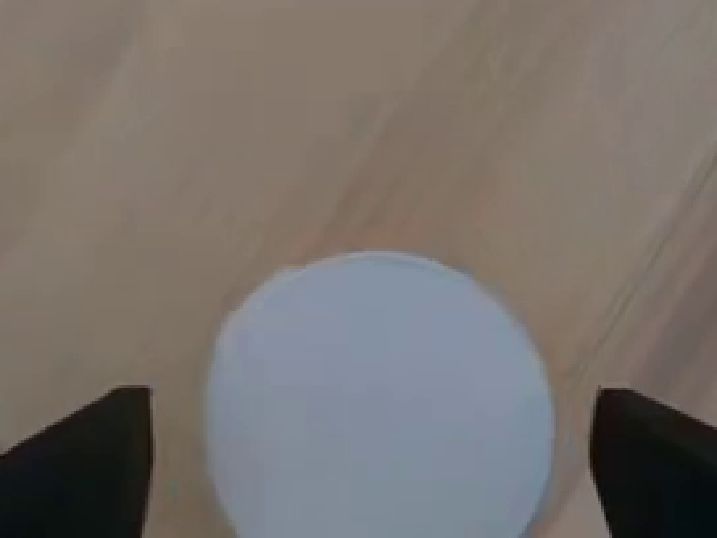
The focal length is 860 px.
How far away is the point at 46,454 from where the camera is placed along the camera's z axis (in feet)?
0.265

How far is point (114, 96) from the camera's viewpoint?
0.176 m

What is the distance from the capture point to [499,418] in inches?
4.00

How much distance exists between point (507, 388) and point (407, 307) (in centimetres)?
1.5

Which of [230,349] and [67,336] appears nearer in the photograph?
[230,349]

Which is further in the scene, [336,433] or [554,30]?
[554,30]

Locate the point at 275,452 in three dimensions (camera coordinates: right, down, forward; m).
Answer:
(-0.010, 0.022, 0.102)

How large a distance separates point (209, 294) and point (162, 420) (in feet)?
0.091

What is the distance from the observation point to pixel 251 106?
0.174 meters

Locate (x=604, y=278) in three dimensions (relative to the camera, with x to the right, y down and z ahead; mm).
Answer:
(48, 2, 170)

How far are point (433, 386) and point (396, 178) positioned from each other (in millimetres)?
78

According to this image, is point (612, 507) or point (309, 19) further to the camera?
point (309, 19)

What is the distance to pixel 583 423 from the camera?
0.312 m

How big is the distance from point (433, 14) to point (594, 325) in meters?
0.070

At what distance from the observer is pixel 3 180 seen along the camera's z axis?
176mm

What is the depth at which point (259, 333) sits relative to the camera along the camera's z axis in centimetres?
10.3

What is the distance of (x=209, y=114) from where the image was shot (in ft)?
0.573

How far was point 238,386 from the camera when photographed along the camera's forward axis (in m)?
0.103

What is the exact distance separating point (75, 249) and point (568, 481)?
0.684ft

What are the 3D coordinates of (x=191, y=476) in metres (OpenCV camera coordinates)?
(-0.034, 0.042, 0.171)

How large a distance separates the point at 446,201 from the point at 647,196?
39 millimetres
